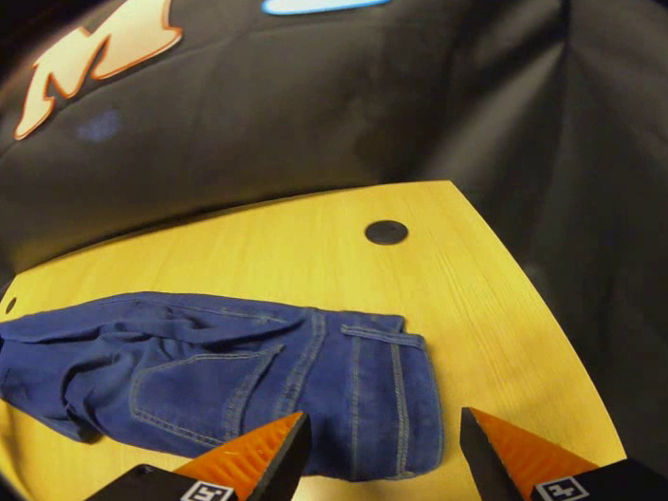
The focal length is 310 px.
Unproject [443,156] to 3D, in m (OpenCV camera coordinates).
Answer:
(0.193, -0.205, 0.514)

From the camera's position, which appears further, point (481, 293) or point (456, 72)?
point (456, 72)

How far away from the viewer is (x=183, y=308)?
301mm

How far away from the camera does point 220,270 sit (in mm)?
383

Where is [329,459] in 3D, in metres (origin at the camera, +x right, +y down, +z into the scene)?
(-0.010, 0.153, 0.155)

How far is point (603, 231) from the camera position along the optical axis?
43.8 cm

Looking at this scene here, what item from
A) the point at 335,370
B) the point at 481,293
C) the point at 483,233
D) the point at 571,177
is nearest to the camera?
the point at 335,370

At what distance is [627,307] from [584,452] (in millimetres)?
486

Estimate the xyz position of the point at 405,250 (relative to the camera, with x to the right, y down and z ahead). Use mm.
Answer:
(86, -1, 361)

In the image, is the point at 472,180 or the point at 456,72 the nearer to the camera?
the point at 456,72

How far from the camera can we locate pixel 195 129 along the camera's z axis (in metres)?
0.403

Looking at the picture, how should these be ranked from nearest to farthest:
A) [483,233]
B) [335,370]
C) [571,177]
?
[335,370], [483,233], [571,177]

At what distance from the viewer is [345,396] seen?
193 mm

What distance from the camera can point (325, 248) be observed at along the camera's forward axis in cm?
38.6

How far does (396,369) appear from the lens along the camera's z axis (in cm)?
21.0

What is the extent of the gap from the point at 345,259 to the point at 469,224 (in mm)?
183

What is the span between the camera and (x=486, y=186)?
1.829ft

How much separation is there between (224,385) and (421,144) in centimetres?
49.6

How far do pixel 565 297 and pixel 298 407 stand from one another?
68.2cm

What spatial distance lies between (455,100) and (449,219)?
0.265 m

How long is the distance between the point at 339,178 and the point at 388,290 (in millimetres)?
279

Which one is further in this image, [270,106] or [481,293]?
[270,106]

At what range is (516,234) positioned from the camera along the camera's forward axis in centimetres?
63.4
